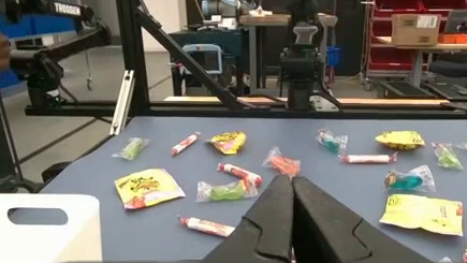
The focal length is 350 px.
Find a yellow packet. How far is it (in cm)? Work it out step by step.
Pixel: (413, 212)
Edges: (385, 208), (461, 219)
Size in pixels = sqrt((461 - 385)^2 + (219 - 208)^2) = 77 px
Physical size ≈ 8.3 cm
Depth = focal length * physical size / size in pixels = 350 * 8.3 / 77 = 37.7 cm
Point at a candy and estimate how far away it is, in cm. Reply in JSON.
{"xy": [189, 141], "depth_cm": 61.5}
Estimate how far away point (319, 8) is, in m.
0.542
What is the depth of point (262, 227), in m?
0.071
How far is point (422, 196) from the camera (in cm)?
43.1
